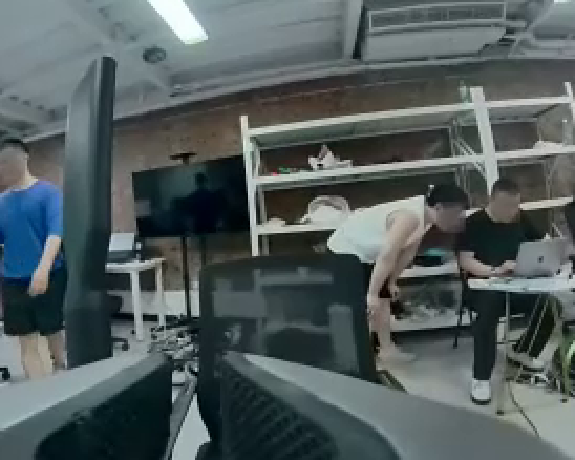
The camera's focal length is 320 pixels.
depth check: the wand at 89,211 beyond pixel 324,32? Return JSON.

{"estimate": false}

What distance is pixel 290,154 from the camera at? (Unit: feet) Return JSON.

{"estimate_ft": 11.1}

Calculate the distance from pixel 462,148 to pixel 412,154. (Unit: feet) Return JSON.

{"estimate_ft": 1.7}

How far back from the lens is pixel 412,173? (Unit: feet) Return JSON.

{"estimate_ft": 10.4}

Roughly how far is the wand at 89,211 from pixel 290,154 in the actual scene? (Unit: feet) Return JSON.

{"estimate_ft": 10.8}

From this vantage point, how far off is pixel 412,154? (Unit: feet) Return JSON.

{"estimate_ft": 10.8}

